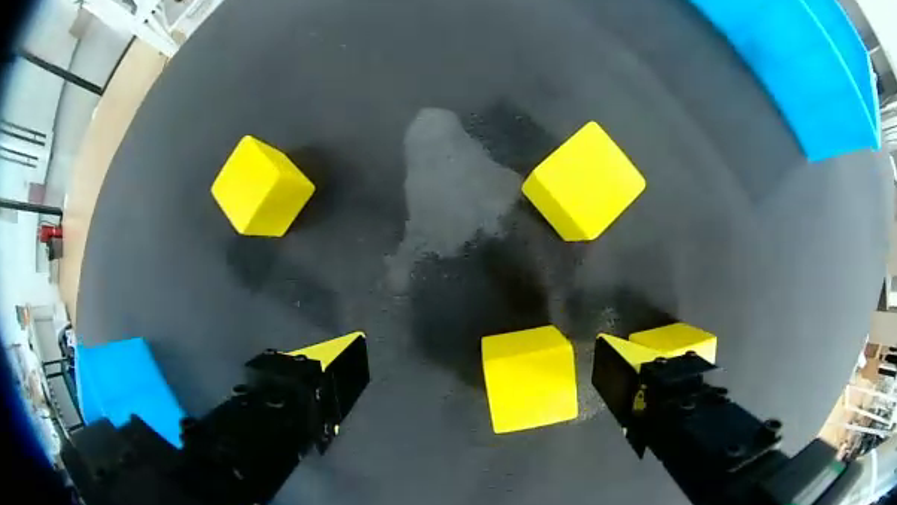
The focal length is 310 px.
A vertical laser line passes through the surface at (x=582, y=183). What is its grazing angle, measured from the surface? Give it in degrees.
88

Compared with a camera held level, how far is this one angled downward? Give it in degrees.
85

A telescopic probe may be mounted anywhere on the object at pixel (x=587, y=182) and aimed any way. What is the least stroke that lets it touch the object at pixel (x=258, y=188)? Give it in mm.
84

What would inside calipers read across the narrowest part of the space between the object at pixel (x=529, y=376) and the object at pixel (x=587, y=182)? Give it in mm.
32

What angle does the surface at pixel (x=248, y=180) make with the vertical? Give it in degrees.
85

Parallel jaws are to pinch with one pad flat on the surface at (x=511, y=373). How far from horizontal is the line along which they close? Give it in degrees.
84

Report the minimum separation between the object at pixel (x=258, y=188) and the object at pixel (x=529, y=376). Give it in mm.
89

